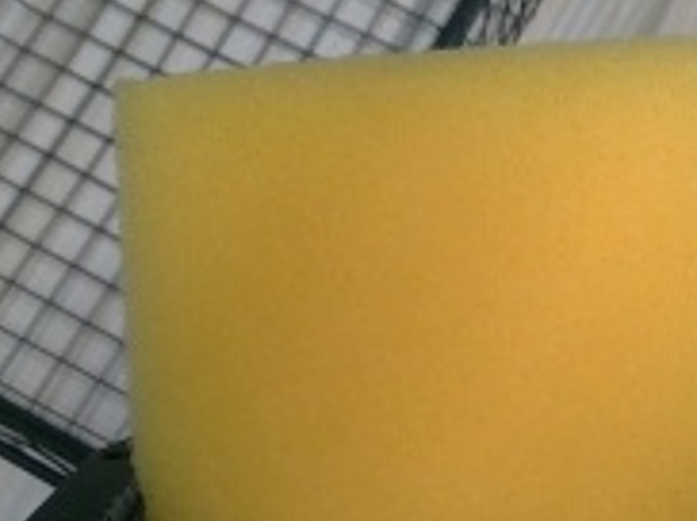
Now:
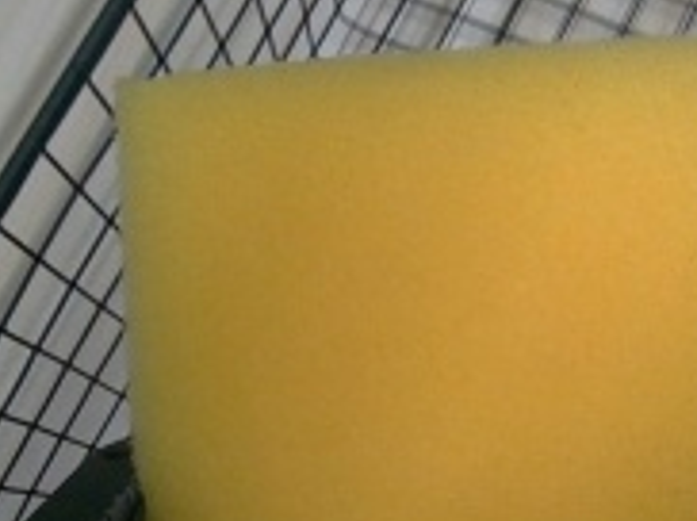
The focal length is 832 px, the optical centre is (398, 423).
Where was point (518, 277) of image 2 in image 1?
moved
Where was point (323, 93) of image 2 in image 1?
moved
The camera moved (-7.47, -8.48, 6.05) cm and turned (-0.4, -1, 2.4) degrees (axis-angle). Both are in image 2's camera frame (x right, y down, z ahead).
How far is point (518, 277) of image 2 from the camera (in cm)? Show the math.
Match in image 1: it moved, so can't triangulate
Depth: about 7.3 cm
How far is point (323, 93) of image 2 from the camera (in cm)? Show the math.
Match in image 1: it moved, so can't triangulate
Depth: about 7.2 cm
